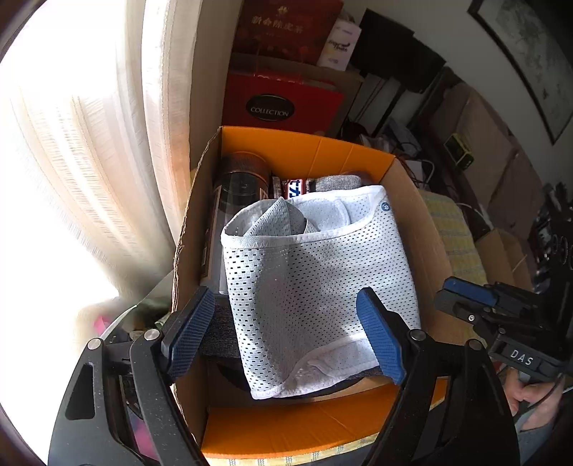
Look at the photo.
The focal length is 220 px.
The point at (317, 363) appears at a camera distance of 0.178 metres.
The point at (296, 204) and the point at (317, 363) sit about 0.159 metres from each other.
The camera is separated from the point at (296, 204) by 0.225 metres.
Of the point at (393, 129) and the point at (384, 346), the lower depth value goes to the point at (384, 346).
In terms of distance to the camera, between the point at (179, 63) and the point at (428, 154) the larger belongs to the point at (428, 154).
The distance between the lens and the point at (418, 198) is 0.241 metres.
